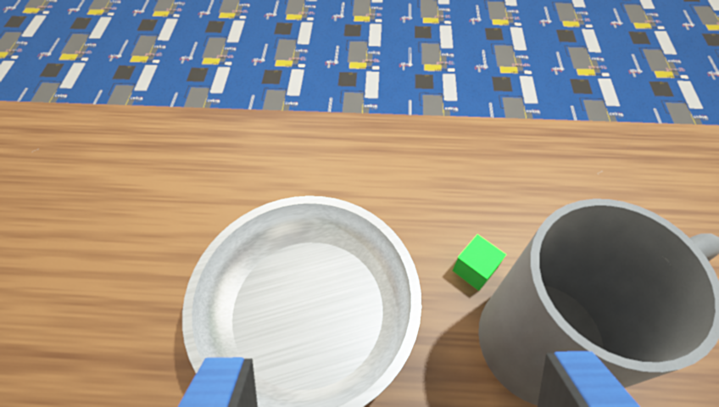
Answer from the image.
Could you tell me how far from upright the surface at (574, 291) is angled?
0 degrees

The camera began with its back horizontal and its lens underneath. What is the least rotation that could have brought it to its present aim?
32 degrees

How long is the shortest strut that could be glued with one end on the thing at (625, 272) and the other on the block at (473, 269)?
0.3 inches

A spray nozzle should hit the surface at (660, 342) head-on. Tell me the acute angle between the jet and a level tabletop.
0 degrees

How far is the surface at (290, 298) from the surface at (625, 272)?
6.6 inches

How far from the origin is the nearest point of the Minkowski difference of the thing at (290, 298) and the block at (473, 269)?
1.1 inches

